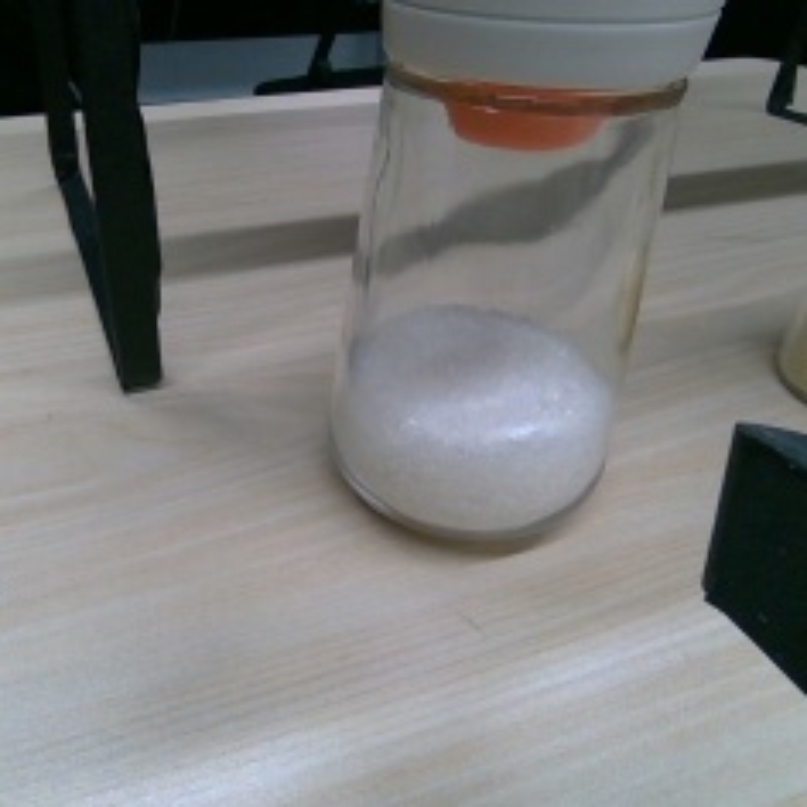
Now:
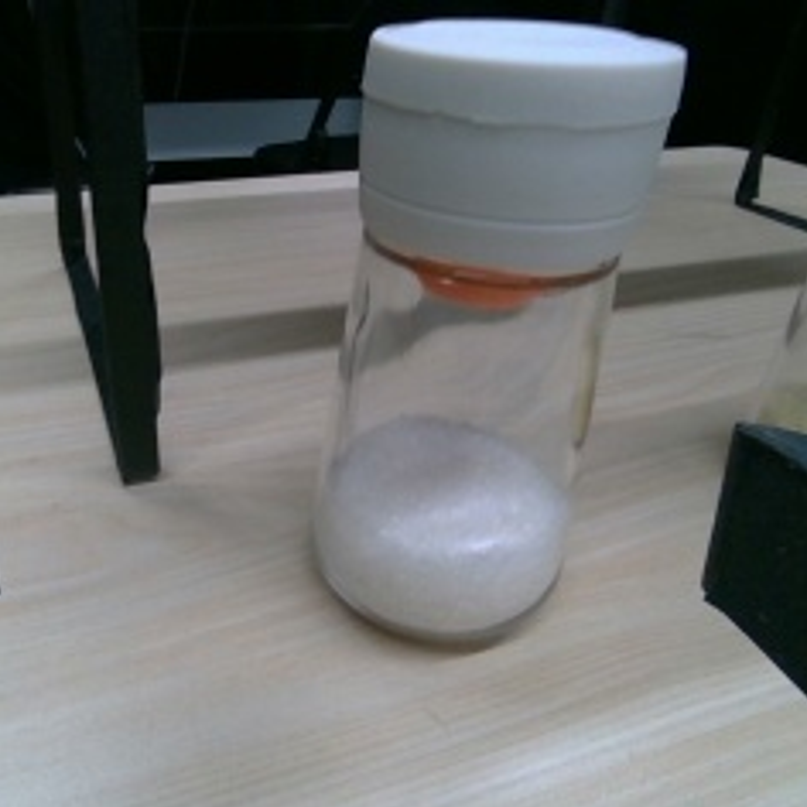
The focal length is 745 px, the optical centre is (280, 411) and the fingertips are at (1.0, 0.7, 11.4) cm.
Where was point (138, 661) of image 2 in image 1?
[144, 569]
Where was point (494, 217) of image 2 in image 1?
[549, 18]
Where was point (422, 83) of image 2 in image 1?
out of view
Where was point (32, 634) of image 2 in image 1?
[27, 543]
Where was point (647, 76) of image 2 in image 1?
out of view
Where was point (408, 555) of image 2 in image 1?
[439, 444]
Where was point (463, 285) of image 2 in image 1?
[507, 113]
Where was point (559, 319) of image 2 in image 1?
[616, 157]
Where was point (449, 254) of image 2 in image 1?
[492, 72]
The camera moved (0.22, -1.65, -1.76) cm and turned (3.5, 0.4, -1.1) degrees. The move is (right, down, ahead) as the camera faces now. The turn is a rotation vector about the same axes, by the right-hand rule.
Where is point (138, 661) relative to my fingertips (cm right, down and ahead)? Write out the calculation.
Match in image 1: (144, 569)
Lens distortion: small
Corrected for the turn = (144, 569) rotated by (-3.5, -0.4, 1.1) degrees = (133, 615)
Disparity in y = 615 - 661 = -46 px
Pixels from centre = 615 - 411 = 204 px
Depth = (focal length * move down - pixels from centre * move ahead) / disparity = (745 * (-1.65) - 204 * (-1.76)) / (-46) = (-1229.25 - (-359.04)) / (-46) = -870.21 / (-46) = 18.9 cm
Right of the camera = (x - centre x) * depth / focal length = (138 - 280) * 18.9 / 745 = -3.6 cm
Down from the camera = (y - centre y) * depth / focal length = (661 - 411) * 18.9 / 745 = 6.3 cm
Offset = (right, down, depth) - fingertips = (-3.6, 6.3, 18.9) - (1.0, 0.7, 11.4) = (-4.6, 5.6, 7.5) cm
Between the fingers? no
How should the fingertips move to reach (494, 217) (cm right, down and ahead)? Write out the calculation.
Match in image 1: (549, 18)
Lens distortion: small
Corrected for the turn = (549, 18) rotated by (-3.5, -0.4, 1.1) degrees = (542, 80)
Disparity in y = 80 - 217 = -137 px
Pixels from centre = 80 - 411 = -331 px
Depth = (focal length * move down - pixels from centre * move ahead) / disparity = (745 * (-1.65) - (-331) * (-1.76)) / (-137) = (-1229.25 - 582.56) / (-137) = -1811.81 / (-137) = 13.2 cm
Right of the camera = (x - centre x) * depth / focal length = (494 - 280) * 13.2 / 745 = 3.8 cm
Down from the camera = (y - centre y) * depth / focal length = (217 - 411) * 13.2 / 745 = -3.4 cm
Offset = (right, down, depth) - fingertips = (3.8, -3.4, 13.2) - (1.0, 0.7, 11.4) = (2.8, -4.1, 1.8) cm
Between the fingers? no
